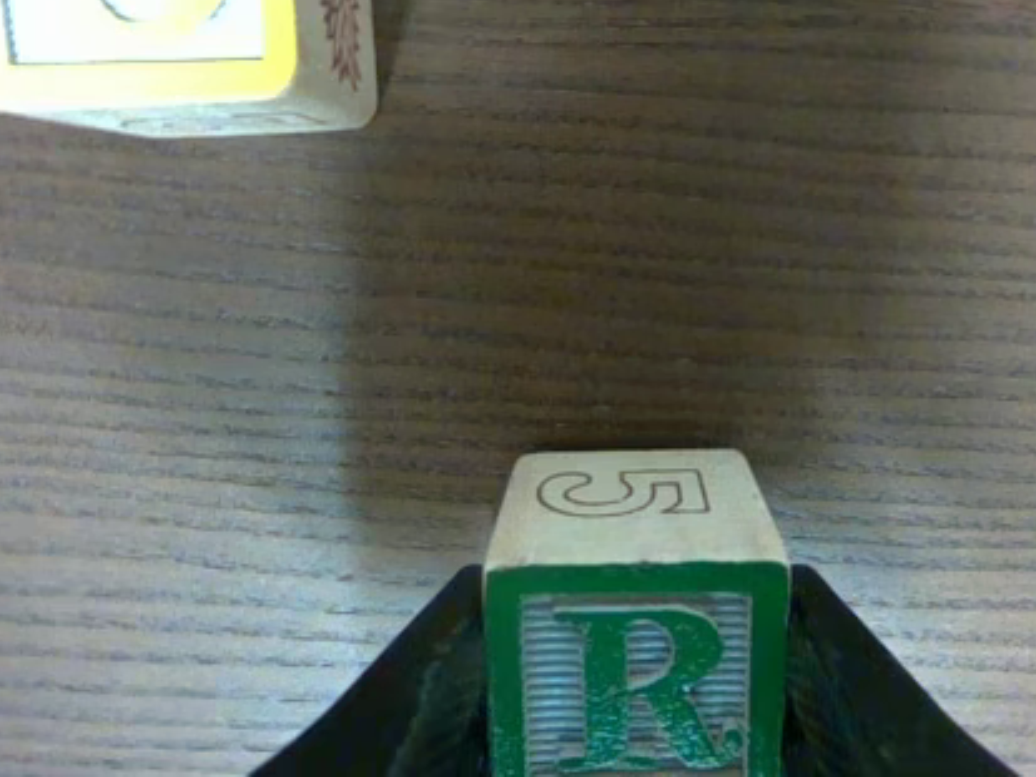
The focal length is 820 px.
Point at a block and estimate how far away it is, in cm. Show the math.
Pixel: (635, 567)
Edge pixels: (485, 614), (788, 614)
Span in pixels = 788 - 485 = 303 px
Physical span ~ 2.9 cm
Distance = focal length * physical span / span in pixels = 820 * 2.9 / 303 = 7.8 cm
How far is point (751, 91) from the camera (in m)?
0.10
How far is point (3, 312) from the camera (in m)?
0.10
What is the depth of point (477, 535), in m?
0.11
